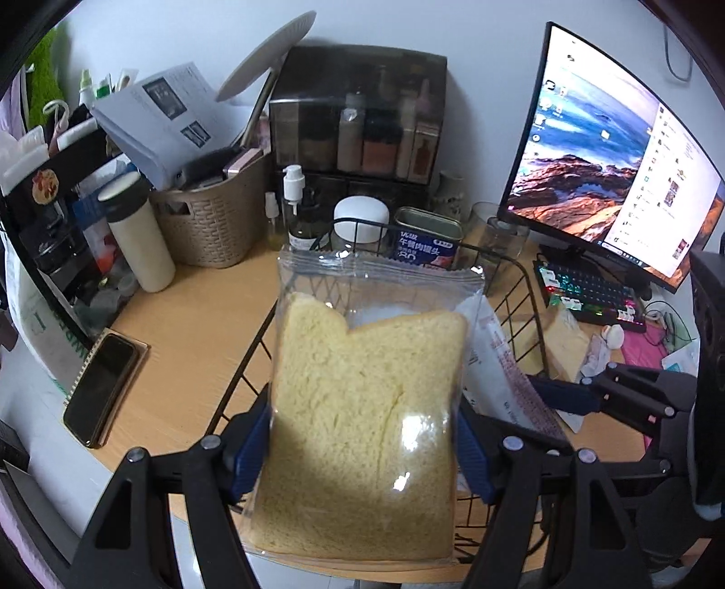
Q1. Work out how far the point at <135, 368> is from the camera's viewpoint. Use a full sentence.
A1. Seen from the camera, the point at <135, 368> lies at a depth of 25.8 centimetres.

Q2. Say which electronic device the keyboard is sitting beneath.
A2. the computer monitor

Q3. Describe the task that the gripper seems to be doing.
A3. moving packaged bread into or out of a wire basket

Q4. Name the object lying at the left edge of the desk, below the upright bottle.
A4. a smartphone

